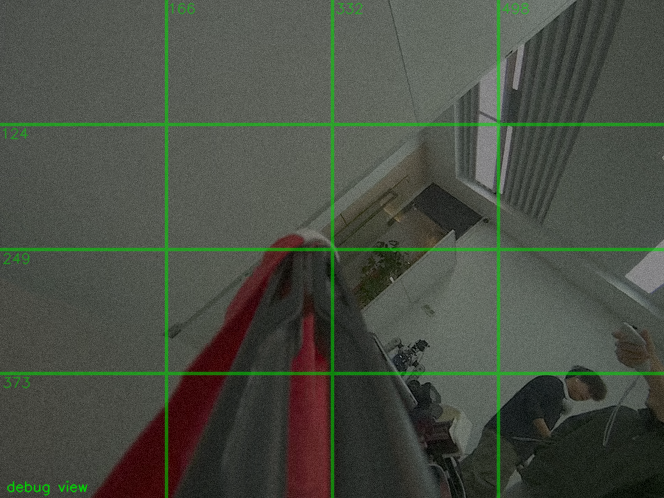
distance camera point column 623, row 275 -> approx. 2.87 m
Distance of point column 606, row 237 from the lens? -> approx. 2.72 m
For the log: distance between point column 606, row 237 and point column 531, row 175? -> approx. 0.71 m
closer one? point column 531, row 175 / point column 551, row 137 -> point column 551, row 137
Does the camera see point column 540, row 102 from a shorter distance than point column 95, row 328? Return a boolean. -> false
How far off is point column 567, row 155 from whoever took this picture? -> approx. 2.46 m
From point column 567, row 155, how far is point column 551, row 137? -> approx. 0.17 m
